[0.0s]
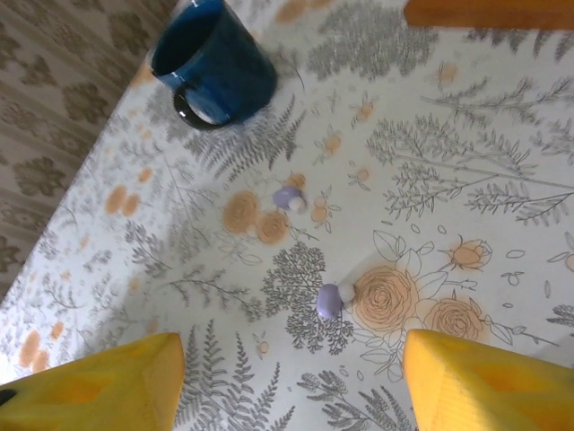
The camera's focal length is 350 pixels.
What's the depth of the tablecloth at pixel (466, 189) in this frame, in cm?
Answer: About 21cm
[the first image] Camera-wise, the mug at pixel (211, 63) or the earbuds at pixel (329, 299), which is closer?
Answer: The earbuds
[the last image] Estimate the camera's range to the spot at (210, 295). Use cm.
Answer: About 29cm
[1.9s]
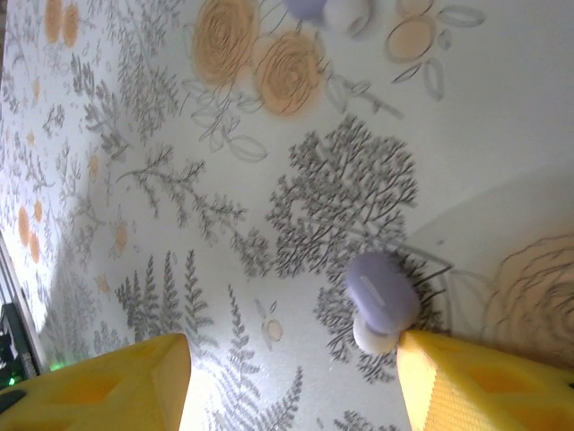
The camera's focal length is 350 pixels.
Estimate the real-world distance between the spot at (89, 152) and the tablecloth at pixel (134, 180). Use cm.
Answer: About 7cm
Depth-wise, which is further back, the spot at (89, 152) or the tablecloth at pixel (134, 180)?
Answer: The spot at (89, 152)
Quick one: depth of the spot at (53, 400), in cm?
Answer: About 6cm
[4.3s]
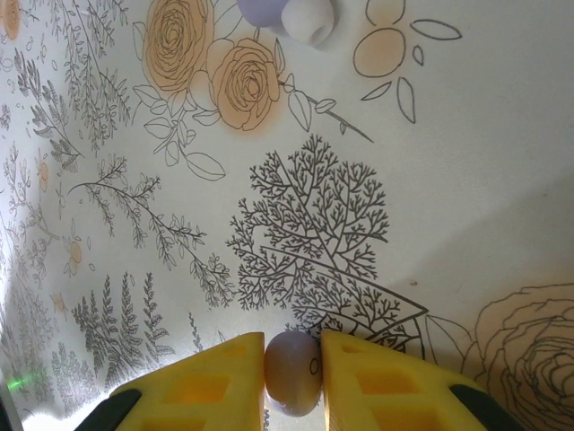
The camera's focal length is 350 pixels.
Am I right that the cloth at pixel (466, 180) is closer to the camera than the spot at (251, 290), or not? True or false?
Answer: True
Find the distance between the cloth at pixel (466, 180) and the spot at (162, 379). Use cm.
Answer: About 7cm
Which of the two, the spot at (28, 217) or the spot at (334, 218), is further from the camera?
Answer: The spot at (28, 217)
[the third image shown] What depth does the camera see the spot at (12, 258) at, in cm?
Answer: About 26cm
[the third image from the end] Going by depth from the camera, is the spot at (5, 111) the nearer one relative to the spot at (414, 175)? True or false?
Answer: False
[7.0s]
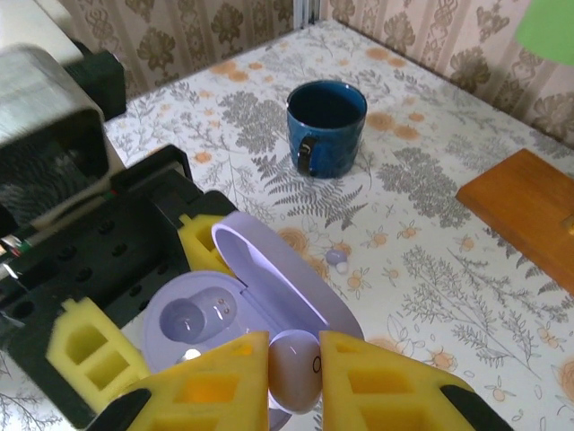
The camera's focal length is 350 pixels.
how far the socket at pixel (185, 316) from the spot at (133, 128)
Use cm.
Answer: About 45cm
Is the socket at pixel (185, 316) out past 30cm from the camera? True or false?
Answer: False
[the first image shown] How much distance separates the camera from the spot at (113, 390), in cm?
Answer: About 6cm
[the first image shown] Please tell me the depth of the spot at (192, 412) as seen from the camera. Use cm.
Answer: About 26cm
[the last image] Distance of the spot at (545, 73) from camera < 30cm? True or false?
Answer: False
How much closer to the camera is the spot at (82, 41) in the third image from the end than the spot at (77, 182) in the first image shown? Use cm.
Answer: 29cm
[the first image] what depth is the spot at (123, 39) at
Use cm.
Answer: About 59cm
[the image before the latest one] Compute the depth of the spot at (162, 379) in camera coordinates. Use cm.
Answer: About 7cm
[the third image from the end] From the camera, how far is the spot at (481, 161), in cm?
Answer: About 8cm
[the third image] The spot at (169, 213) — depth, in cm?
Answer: About 13cm
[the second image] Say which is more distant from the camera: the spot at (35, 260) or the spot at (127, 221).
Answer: The spot at (35, 260)
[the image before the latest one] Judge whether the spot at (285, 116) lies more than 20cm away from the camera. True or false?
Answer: False
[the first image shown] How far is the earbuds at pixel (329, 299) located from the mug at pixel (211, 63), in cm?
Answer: About 21cm
